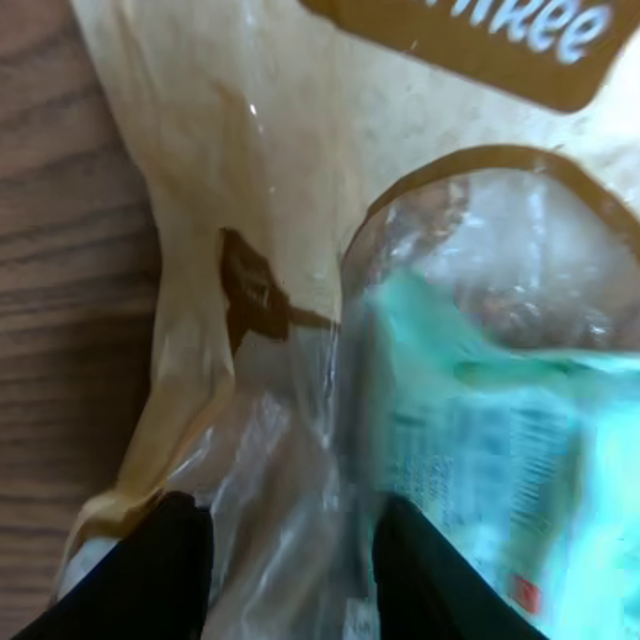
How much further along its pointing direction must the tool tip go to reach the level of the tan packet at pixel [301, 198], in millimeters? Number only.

57

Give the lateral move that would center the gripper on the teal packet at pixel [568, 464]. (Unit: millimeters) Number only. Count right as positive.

+43

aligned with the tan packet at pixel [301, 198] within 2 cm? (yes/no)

no

